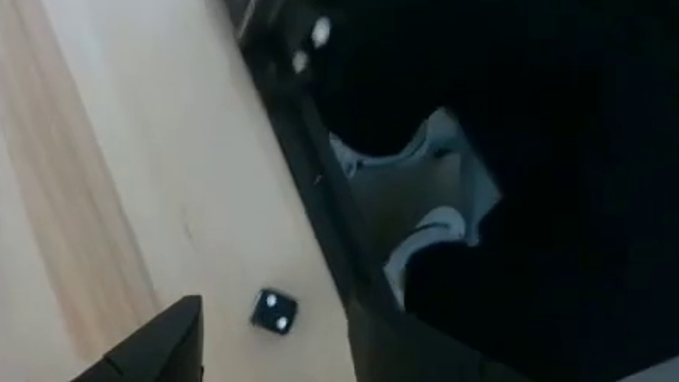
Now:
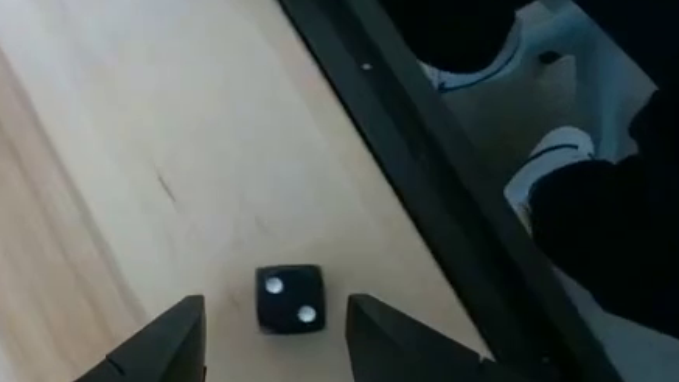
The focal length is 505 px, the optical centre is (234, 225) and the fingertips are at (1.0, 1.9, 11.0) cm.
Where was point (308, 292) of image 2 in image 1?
[286, 308]
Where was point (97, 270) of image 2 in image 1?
[135, 278]
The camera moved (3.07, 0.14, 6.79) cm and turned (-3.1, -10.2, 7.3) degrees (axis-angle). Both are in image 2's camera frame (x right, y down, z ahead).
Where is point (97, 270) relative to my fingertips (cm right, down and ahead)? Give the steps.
In image 1: (135, 278)
Lens distortion: small
Corrected for the turn = (135, 278) rotated by (3.1, 10.2, -7.3) degrees = (232, 256)
Parallax in x = 232 - 97 = 135 px
Pixels from centre = 232 - 234 = -2 px
Depth = (focal length × move right - pixels from centre × move ahead) / parallax = (505 × 3.07 - (-2) × 6.79) / 135 = (1550.35 - (-13.58)) / 135 = 1563.93 / 135 = 11.6 cm
Right of the camera = (x - centre x) × depth / focal length = (97 - 234) × 11.6 / 505 = -3.1 cm
Down from the camera = (y - centre y) × depth / focal length = (270 - 225) × 11.6 / 505 = 1.0 cm
Offset = (right, down, depth) - fingertips = (-3.1, 1.0, 11.6) - (1.0, 1.9, 11.0) = (-4.1, -0.9, 0.6) cm
Would closing now pinch that exact spot? maybe
